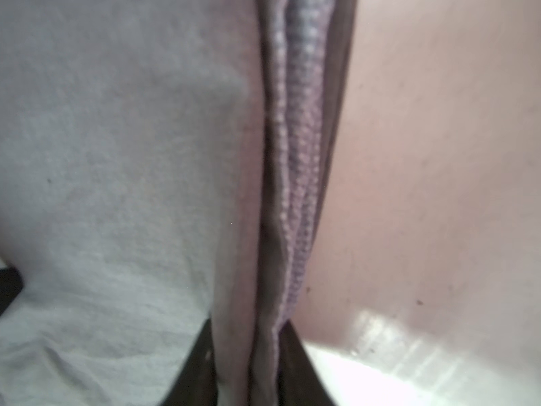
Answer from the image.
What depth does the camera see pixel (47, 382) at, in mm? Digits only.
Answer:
125
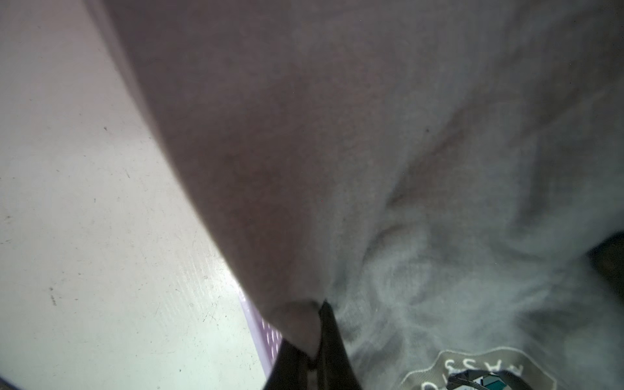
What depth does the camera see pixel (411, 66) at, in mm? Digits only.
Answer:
72
